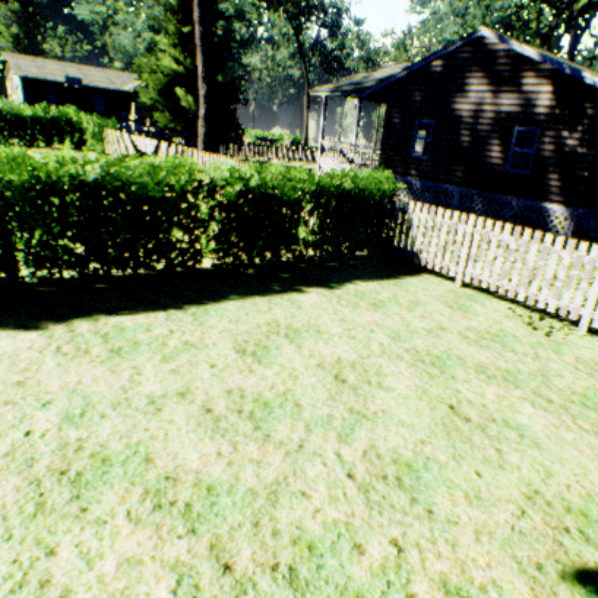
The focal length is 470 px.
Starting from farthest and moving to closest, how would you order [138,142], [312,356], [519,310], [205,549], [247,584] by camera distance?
[138,142] → [519,310] → [312,356] → [205,549] → [247,584]

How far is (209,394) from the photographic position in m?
4.71

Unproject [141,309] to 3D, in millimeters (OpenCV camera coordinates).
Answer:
(-2140, 172, 6705)

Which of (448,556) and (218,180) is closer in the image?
(448,556)

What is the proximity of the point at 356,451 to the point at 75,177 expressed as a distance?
5308 mm

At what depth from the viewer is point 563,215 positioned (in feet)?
53.2

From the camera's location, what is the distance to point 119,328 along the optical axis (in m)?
6.05

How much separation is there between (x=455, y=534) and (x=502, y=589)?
47 centimetres

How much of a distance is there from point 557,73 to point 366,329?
14690mm

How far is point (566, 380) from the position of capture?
5.53 metres

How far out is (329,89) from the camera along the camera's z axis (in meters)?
25.5

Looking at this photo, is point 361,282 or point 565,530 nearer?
point 565,530

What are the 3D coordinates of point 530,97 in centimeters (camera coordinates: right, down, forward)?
(842, -725, 1679)

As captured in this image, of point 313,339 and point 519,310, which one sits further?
point 519,310

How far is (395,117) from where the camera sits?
72.9ft

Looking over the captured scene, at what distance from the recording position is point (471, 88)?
18.7 meters

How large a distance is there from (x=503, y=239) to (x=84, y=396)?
7039 mm

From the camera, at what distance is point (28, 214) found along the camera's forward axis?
21.2 ft

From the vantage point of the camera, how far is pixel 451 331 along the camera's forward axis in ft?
22.4

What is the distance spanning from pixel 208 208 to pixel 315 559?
6560 millimetres

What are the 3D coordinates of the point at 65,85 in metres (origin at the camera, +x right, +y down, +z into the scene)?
(-25.96, -23.75, 57.59)

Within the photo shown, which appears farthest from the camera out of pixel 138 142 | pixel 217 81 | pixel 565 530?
pixel 217 81

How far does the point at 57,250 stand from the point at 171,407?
360cm
